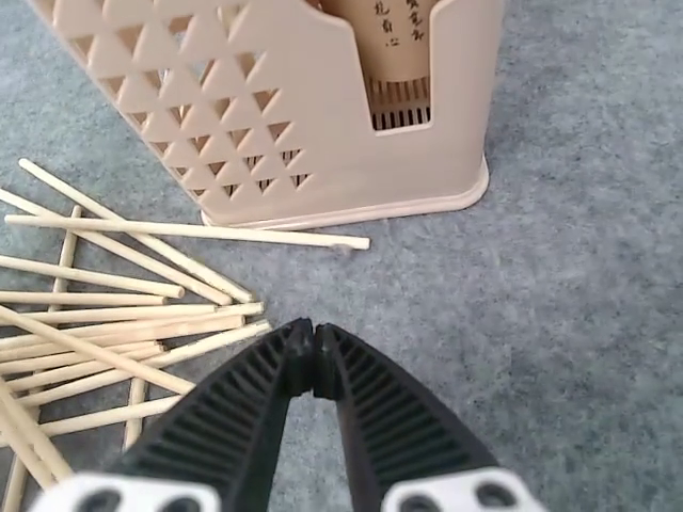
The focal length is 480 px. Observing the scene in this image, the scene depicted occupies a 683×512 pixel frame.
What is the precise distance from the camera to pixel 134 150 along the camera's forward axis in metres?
0.288

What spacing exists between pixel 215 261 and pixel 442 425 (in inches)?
6.72

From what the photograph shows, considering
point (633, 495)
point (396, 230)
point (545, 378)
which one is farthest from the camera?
point (396, 230)

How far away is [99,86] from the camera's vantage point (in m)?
0.164

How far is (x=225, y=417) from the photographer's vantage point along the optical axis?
0.093 m

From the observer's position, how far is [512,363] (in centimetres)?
18.9

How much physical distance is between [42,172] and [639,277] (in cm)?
32.3

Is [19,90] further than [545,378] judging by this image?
Yes

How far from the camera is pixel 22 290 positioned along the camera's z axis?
24.9 centimetres

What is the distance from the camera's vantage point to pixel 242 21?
142mm

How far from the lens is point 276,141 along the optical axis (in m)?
0.188

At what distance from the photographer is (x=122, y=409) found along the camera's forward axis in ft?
0.670

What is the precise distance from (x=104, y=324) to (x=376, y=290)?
126mm

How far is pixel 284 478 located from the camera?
183 mm

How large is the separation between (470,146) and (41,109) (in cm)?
29.2

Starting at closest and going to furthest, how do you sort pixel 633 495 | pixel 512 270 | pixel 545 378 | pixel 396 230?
pixel 633 495, pixel 545 378, pixel 512 270, pixel 396 230

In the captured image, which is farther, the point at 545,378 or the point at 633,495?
the point at 545,378

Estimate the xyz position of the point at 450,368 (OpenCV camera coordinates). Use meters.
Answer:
(0.040, 0.045, 0.193)

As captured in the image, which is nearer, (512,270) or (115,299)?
(512,270)

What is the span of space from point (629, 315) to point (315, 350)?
13.6cm

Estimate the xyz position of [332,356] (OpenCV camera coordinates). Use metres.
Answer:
(-0.005, 0.025, 0.118)

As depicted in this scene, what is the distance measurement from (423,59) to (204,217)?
13.9 centimetres

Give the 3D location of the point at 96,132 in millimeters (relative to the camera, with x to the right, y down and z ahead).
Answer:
(-160, -77, 302)
